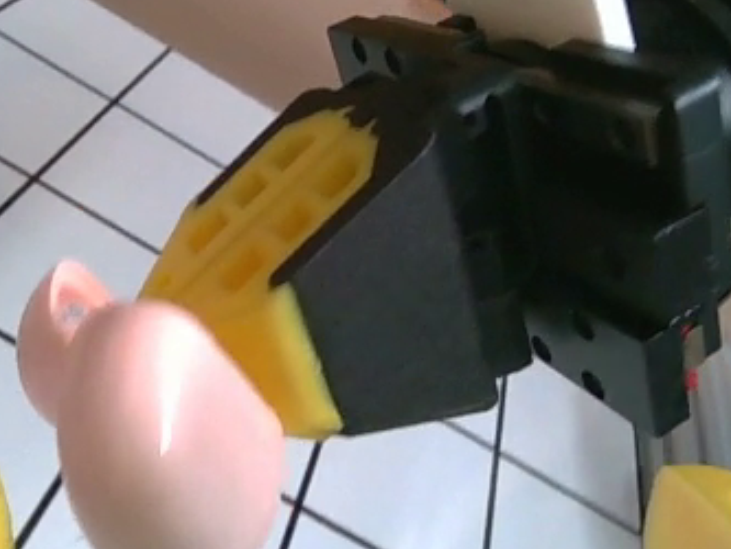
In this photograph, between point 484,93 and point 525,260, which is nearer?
point 484,93

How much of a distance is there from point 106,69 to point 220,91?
0.085 m

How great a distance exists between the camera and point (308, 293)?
148mm

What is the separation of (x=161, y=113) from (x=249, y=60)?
0.495 feet

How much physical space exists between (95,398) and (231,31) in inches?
23.63

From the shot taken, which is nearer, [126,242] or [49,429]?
[49,429]

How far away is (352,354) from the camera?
157mm

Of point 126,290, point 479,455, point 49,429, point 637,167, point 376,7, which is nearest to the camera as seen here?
point 637,167

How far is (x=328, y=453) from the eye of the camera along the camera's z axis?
0.444m

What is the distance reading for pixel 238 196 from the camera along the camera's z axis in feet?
0.587

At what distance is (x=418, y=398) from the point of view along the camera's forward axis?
6.63 inches

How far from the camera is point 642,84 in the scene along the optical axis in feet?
0.471

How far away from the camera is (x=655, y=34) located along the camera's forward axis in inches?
7.12

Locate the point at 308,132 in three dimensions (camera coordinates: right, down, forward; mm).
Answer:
(-12, -29, 177)

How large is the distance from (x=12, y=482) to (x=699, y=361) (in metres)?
0.281

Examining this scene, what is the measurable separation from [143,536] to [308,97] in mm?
102

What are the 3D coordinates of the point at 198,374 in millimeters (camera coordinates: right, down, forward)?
(-24, 14, 126)

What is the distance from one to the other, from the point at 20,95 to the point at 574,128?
428 mm

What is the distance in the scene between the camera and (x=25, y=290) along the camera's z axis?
16.29 inches

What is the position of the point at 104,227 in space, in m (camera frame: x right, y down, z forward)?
(-0.143, -0.026, 0.467)

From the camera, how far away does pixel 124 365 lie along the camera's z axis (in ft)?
0.395

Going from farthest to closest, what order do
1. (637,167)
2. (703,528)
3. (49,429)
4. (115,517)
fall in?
(49,429), (637,167), (115,517), (703,528)

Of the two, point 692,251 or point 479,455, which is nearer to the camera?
point 692,251
